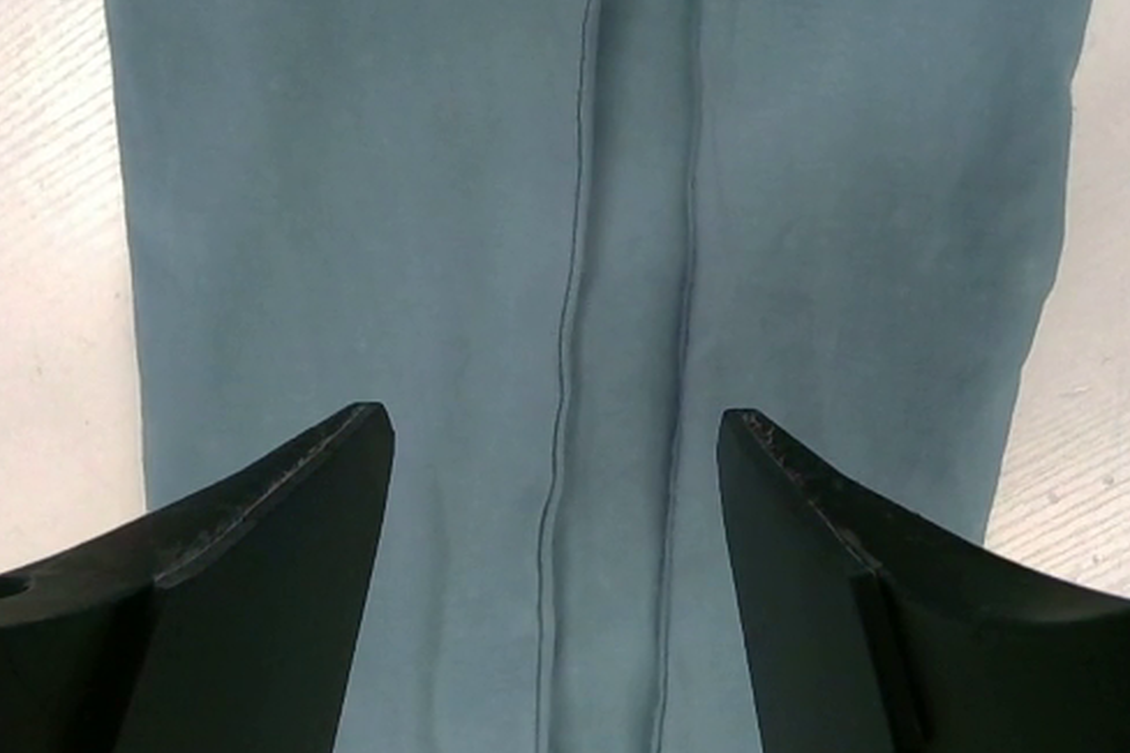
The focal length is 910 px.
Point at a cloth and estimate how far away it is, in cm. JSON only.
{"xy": [583, 102], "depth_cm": 23.5}
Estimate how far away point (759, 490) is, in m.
0.12
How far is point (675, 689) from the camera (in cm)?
28.5
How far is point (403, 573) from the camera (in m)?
0.28
